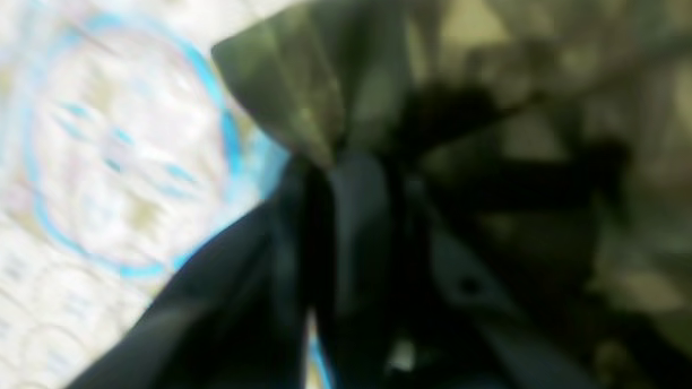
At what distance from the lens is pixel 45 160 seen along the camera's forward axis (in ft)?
0.690

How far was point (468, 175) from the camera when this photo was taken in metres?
0.136

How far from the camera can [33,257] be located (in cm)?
21.9

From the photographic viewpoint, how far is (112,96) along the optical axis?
0.645 feet

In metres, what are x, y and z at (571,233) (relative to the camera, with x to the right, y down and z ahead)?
(0.048, 0.009, 0.131)

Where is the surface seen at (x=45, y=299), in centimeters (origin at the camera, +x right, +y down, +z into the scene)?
(-10.8, 3.8, 22.0)

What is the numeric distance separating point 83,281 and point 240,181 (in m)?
0.075

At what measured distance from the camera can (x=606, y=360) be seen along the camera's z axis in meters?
0.130

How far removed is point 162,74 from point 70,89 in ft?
0.119

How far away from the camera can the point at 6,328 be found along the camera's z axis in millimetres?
229

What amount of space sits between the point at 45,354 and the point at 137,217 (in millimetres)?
71

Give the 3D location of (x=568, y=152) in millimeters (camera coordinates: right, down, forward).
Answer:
(47, -9, 132)

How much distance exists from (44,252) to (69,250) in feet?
0.038

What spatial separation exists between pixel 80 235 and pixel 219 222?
0.056 meters

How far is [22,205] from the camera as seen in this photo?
0.217m

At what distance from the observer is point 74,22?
0.649ft

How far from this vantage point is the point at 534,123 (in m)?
0.133
